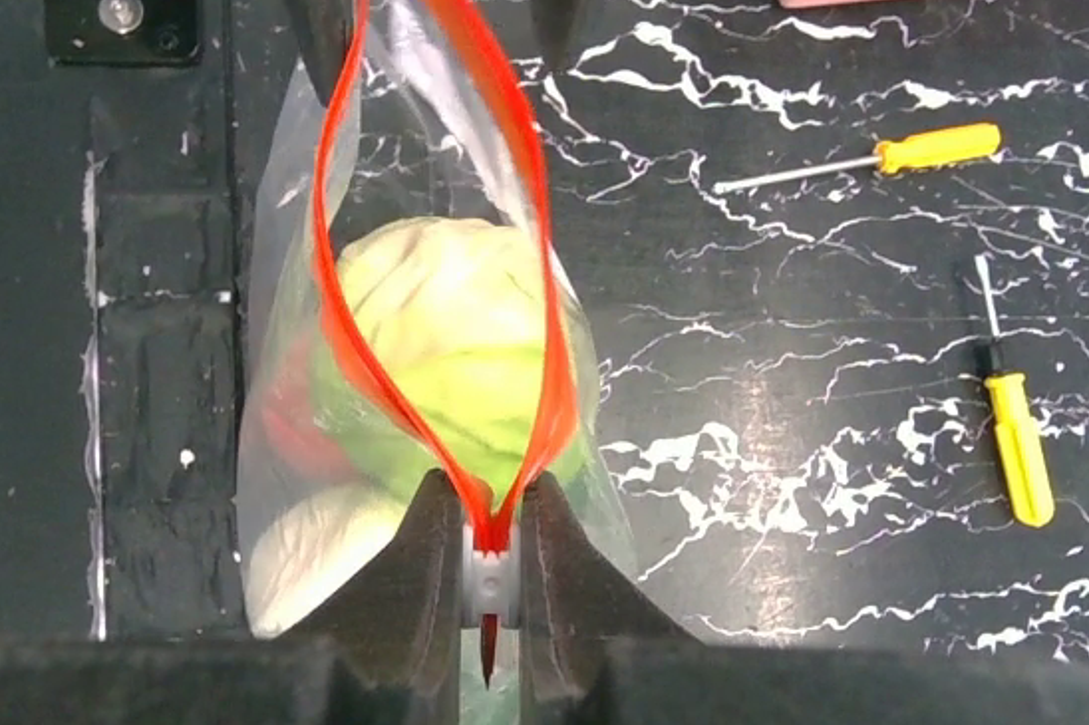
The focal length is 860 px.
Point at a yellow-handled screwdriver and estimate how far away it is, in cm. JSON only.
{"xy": [1004, 382], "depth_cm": 45.7}
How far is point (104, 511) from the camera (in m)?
0.393
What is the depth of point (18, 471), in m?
0.387
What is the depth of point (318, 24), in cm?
17.7
